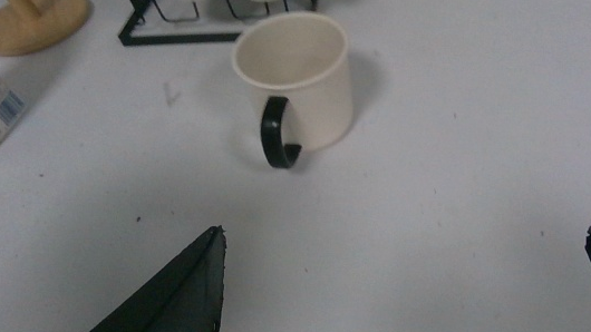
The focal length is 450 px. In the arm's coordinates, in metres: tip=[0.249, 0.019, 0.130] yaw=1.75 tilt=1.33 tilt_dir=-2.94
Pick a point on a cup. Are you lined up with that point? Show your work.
Cup: at (289, 59)
Where the gripper would land if lowered vertically: below the picture
Error right in the picture ≈ -0.078 m
Error up in the picture ≈ 0.278 m
Picture right, in the arm's axes = (cos(yaw), sin(yaw)) = (cos(1.75), sin(1.75)) = (-0.178, 0.984)
Picture up, in the arm's axes = (-sin(yaw), cos(yaw)) = (-0.984, -0.178)
Move = error right × picture right + error up × picture up = -0.078 × (-0.178, 0.984) + 0.278 × (-0.984, -0.178) = (-0.260, -0.126) m
Target = tip + move = (0.249, 0.019) + (-0.260, -0.126) = (-0.011, -0.107) m
Length of the move = √((-0.260)² + (-0.126)²) = 0.289 m
Lined up (within 0.02 m)? 0.289 ≥ 0.02, so no
